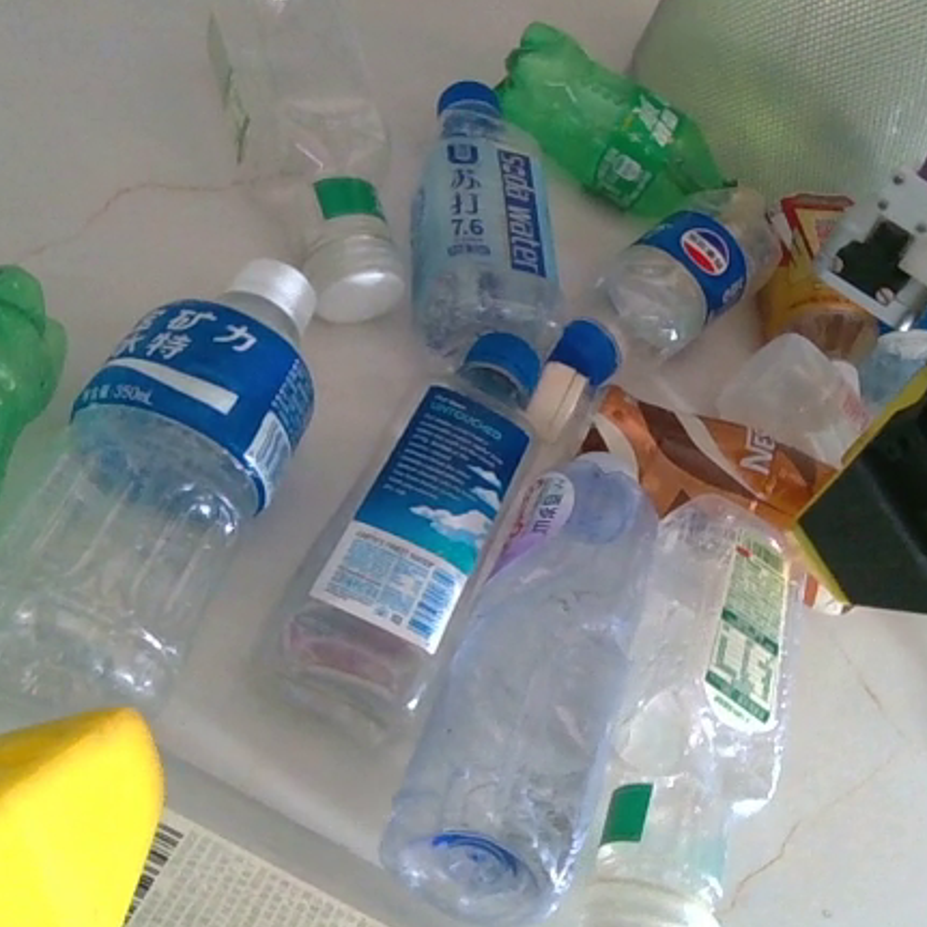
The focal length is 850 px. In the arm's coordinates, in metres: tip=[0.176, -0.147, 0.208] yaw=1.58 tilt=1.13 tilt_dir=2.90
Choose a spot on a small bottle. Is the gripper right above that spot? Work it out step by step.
Small bottle: pixel (78, 607)
Spot straight below the gripper: (310, 900)
Error right in the image ≈ -0.067 m
Error up in the image ≈ 0.063 m
Image right, in the arm's axes = (cos(yaw), sin(yaw)) = (cos(1.58), sin(1.58)) = (-0.009, 1.000)
Image up, in the arm's axes = (-sin(yaw), cos(yaw)) = (-1.000, -0.009)
Move = error right × image right + error up × image up = -0.067 × (-0.009, 1.000) + 0.063 × (-1.000, -0.009) = (-0.062, -0.068) m
Goal = tip + move = (0.176, -0.147) + (-0.062, -0.068) = (0.114, -0.215) m
Distance to move = √((-0.062)² + (-0.068)²) = 0.092 m
Lined up (within 0.02 m)? 0.092 ≥ 0.02, so no
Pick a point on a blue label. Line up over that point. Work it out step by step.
Blue label: pixel (198, 362)
Spot straight below the gripper: (310, 900)
Error right in the image ≈ -0.058 m
Error up in the image ≈ 0.139 m
Image right, in the arm's axes = (cos(yaw), sin(yaw)) = (cos(1.58), sin(1.58)) = (-0.009, 1.000)
Image up, in the arm's axes = (-sin(yaw), cos(yaw)) = (-1.000, -0.009)
Move = error right × image right + error up × image up = -0.058 × (-0.009, 1.000) + 0.139 × (-1.000, -0.009) = (-0.138, -0.059) m
Goal = tip + move = (0.176, -0.147) + (-0.138, -0.059) = (0.038, -0.206) m
Distance to move = √((-0.138)² + (-0.059)²) = 0.150 m
Already lined up (within 0.02 m)? 0.150 ≥ 0.02, so no
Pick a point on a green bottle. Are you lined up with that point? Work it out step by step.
Green bottle: pixel (618, 136)
Spot straight below the gripper: (310, 900)
Error right in the image ≈ 0.101 m
Error up in the image ≈ 0.361 m
Image right, in the arm's axes = (cos(yaw), sin(yaw)) = (cos(1.58), sin(1.58)) = (-0.009, 1.000)
Image up, in the arm's axes = (-sin(yaw), cos(yaw)) = (-1.000, -0.009)
Move = error right × image right + error up × image up = 0.101 × (-0.009, 1.000) + 0.361 × (-1.000, -0.009) = (-0.362, 0.098) m
Goal = tip + move = (0.176, -0.147) + (-0.362, 0.098) = (-0.186, -0.049) m
Distance to move = √((-0.362)² + 0.098²) = 0.375 m
Lined up (within 0.02 m)? 0.375 ≥ 0.02, so no
